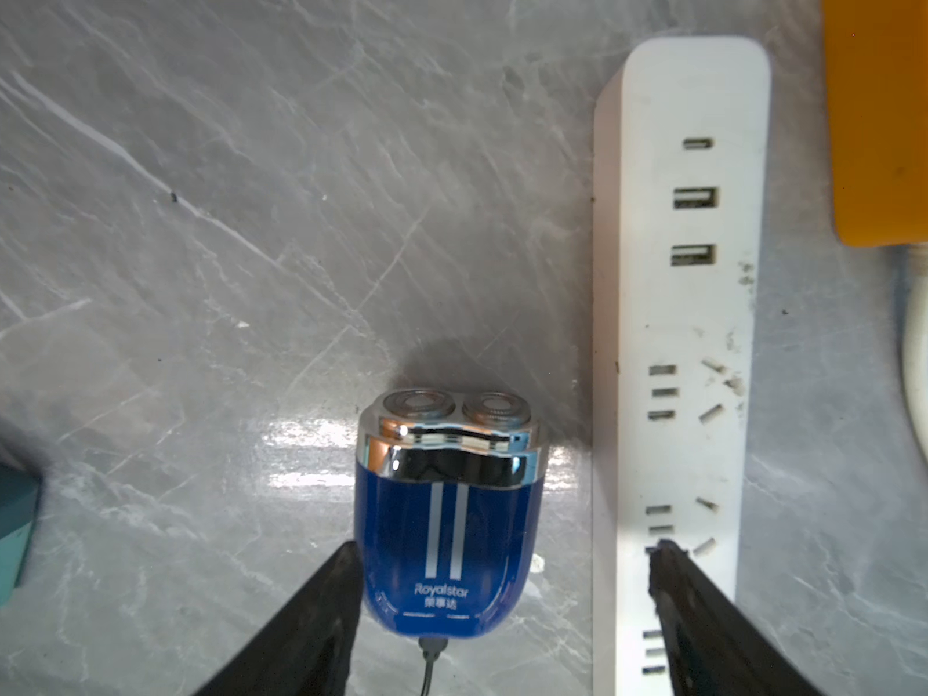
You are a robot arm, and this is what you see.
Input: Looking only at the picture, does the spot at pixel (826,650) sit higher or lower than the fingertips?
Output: lower
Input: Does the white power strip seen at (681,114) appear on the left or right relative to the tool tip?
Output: right
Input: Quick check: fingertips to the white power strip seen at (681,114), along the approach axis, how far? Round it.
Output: 5 centimeters
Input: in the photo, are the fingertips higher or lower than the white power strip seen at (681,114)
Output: lower
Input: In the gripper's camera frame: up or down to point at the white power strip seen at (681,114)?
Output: up
